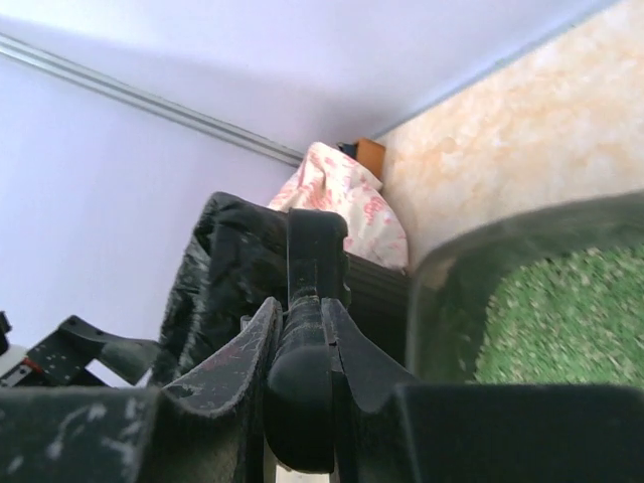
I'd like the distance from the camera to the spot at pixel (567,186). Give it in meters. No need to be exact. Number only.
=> 0.39
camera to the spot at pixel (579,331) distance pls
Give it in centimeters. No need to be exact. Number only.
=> 32
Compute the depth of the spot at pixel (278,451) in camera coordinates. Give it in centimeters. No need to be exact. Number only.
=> 9
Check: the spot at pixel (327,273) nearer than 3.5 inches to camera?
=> No
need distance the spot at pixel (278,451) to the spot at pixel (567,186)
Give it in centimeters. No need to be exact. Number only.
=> 40
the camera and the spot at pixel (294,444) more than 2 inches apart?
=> Yes
